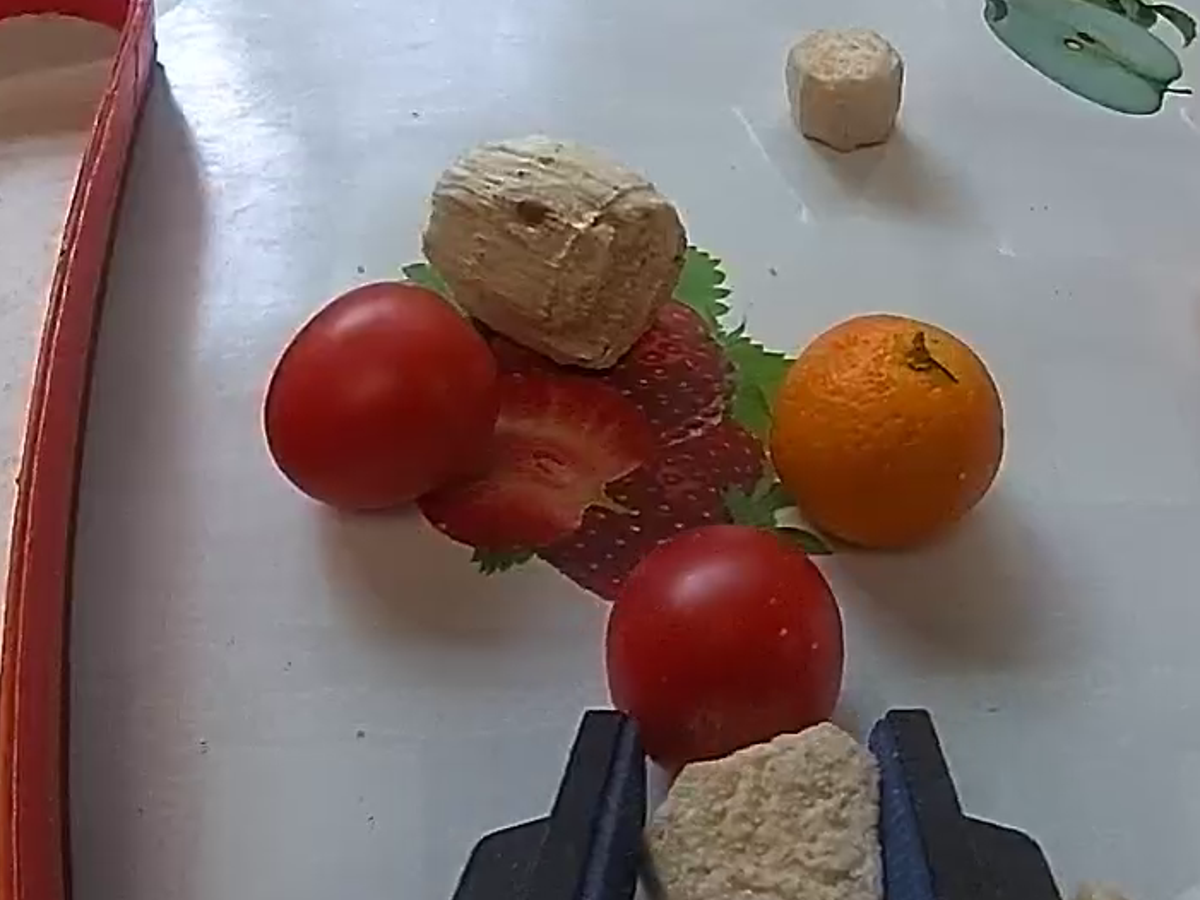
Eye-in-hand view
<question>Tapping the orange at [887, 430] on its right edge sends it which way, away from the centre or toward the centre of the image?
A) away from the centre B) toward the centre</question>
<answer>B</answer>
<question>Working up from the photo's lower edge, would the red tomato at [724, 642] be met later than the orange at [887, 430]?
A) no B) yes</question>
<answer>A</answer>
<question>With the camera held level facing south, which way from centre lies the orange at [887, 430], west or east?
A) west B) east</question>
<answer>A</answer>
